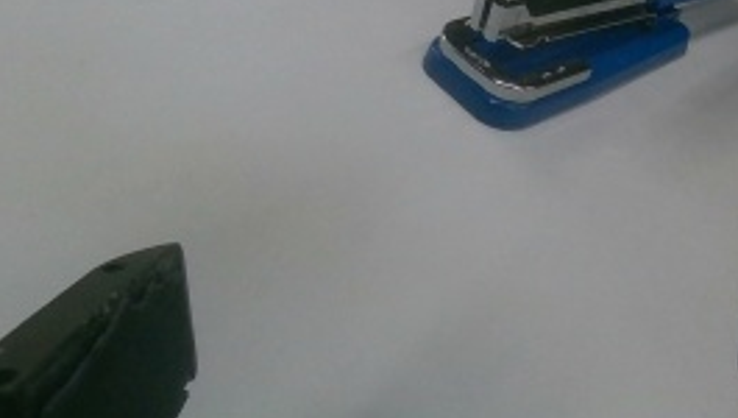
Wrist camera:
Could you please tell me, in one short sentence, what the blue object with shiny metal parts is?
It is a stapler.
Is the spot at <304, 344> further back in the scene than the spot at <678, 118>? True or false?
False
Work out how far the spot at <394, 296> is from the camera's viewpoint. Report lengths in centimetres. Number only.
17.8
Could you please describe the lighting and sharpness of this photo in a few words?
Dim and slightly blurry.
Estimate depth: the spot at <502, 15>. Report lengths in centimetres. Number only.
22.4
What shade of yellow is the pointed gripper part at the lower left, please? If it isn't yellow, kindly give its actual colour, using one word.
Black
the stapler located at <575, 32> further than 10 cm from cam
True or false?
True
